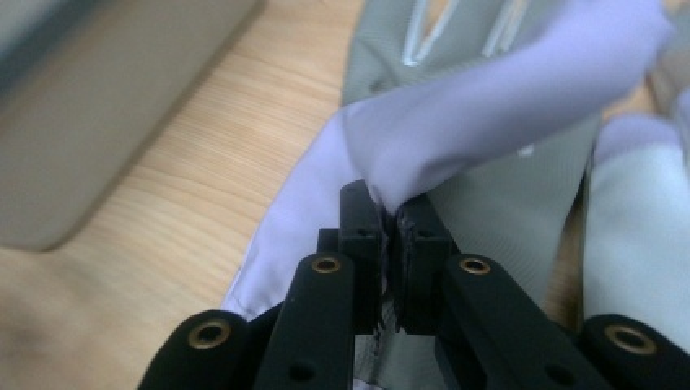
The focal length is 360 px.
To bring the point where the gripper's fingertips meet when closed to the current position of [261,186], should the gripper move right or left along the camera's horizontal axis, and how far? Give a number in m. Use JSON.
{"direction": "left", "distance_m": 0.055}

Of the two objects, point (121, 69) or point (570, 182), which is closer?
point (570, 182)

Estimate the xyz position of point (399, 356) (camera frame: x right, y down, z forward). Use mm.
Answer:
(14, 40, 86)

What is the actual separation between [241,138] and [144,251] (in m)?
0.084

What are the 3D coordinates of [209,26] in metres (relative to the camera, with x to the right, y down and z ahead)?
(-0.090, -0.112, 0.234)

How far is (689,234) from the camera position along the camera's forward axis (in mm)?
98

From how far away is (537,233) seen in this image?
0.129 m

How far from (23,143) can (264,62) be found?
0.459 ft

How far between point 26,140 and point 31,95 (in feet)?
0.074

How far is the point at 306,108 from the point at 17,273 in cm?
19.6

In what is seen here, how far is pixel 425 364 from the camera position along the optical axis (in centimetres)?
8.7

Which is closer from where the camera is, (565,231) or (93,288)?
(565,231)

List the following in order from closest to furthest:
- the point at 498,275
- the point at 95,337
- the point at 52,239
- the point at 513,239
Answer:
the point at 498,275 < the point at 513,239 < the point at 95,337 < the point at 52,239

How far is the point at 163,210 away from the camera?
204mm

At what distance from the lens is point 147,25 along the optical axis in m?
0.198

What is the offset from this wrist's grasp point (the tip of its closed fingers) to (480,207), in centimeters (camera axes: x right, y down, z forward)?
(4.5, -0.2, 2.7)

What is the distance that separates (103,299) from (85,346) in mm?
23

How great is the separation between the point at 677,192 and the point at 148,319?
0.221 meters

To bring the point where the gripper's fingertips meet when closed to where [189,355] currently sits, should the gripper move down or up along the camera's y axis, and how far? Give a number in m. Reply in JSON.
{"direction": "down", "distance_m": 0.017}

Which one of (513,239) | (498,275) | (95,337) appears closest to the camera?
(498,275)

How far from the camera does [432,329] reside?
0.244ft

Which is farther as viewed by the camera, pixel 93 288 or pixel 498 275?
pixel 93 288

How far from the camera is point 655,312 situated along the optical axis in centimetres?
9.1

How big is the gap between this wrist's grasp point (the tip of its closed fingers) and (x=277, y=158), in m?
0.105

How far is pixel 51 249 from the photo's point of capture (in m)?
0.209

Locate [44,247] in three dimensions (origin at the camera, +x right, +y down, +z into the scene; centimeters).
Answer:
(-17.2, 3.1, 20.2)

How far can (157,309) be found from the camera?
177mm
